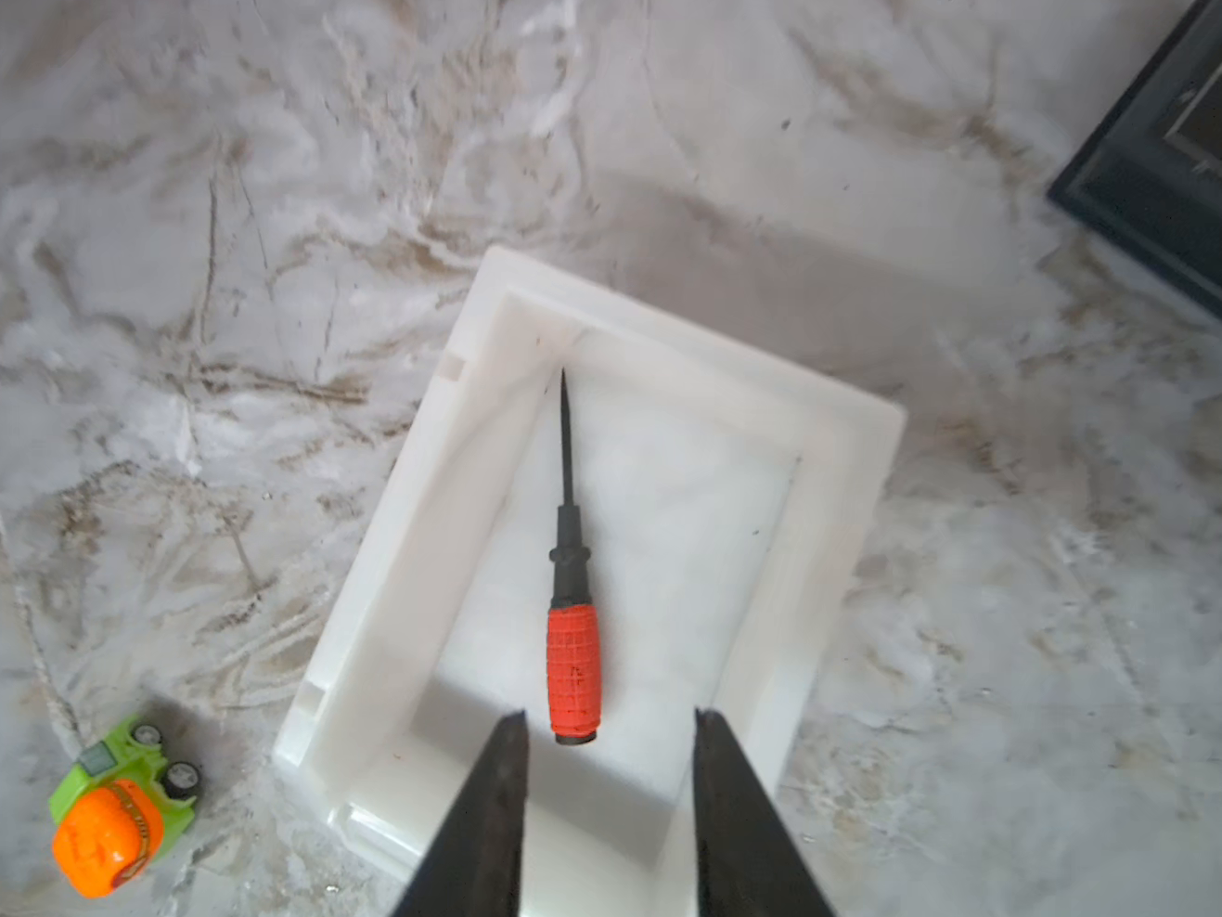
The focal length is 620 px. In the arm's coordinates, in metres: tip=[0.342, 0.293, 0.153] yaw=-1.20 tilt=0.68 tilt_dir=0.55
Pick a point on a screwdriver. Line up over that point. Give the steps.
Screwdriver: at (572, 627)
Going straight down, the gripper lands at: (671, 625)
Offset right in the picture ≈ -0.034 m
Offset up in the picture ≈ 0.001 m
Picture right, in the arm's axes = (cos(yaw), sin(yaw)) = (cos(-1.20), sin(-1.20)) = (0.362, -0.932)
Picture up, in the arm's axes = (-sin(yaw), cos(yaw)) = (0.932, 0.362)
Move = offset right × picture right + offset up × picture up = -0.034 × (0.362, -0.932) + 0.001 × (0.932, 0.362) = (-0.011, 0.032) m
Goal = tip + move = (0.342, 0.293) + (-0.011, 0.032) = (0.331, 0.325) m
Length of the move = √((-0.011)² + 0.032²) = 0.034 m
Lined up before the move (within 0.02 m)? 0.034 ≥ 0.02, so no
